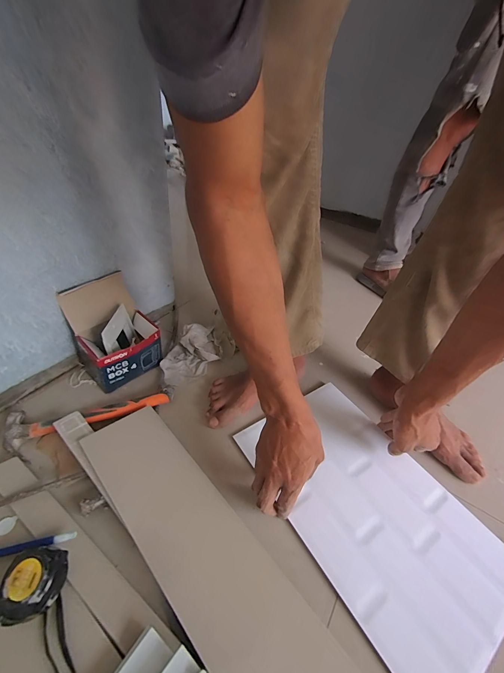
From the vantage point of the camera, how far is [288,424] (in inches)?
15.08

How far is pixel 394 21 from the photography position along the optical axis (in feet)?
3.408

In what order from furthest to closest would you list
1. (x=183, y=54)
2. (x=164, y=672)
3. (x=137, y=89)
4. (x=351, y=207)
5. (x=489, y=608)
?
1. (x=351, y=207)
2. (x=137, y=89)
3. (x=489, y=608)
4. (x=164, y=672)
5. (x=183, y=54)

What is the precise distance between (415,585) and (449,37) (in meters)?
1.604

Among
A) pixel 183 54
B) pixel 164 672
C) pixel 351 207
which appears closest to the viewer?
pixel 183 54

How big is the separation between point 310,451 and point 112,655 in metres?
0.295

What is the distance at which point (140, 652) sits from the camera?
0.298 meters

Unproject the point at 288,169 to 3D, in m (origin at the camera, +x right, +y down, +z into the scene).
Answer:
(0.046, -0.213, 0.379)

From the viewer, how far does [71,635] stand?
1.031 feet

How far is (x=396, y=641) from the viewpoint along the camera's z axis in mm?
348

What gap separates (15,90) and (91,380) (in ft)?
1.512

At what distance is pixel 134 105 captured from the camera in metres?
0.503

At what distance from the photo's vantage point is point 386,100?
1.195 m

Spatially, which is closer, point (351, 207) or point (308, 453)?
point (308, 453)

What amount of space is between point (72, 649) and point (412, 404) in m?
0.486

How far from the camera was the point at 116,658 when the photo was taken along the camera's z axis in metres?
0.305

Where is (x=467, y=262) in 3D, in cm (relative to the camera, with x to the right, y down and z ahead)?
(30.5, -10.4, 41.8)

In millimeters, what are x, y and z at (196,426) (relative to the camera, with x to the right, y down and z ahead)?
(-104, 168, 552)

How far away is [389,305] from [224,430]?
0.384m

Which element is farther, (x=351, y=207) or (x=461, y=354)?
(x=351, y=207)

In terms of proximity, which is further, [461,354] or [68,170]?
[68,170]

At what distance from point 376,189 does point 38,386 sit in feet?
4.880

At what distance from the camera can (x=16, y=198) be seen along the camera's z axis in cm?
42.1
